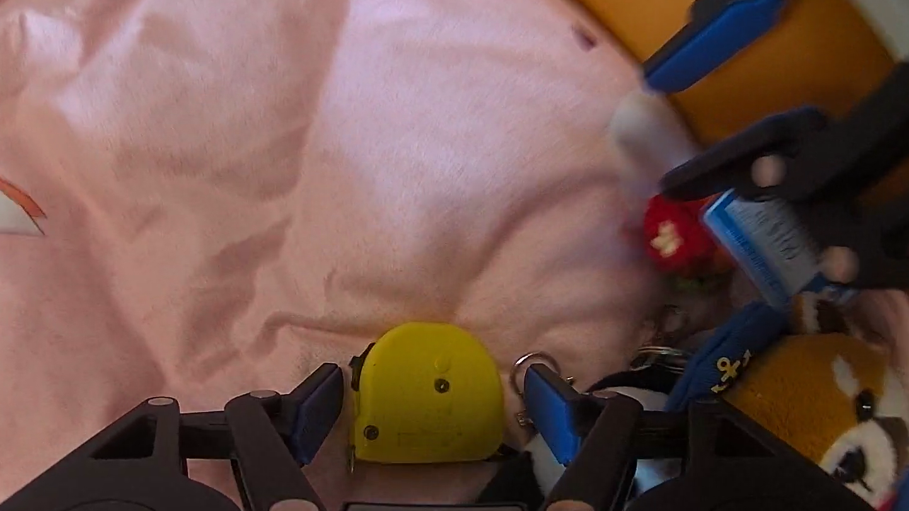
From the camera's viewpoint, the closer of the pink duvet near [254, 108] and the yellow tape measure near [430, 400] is the yellow tape measure.
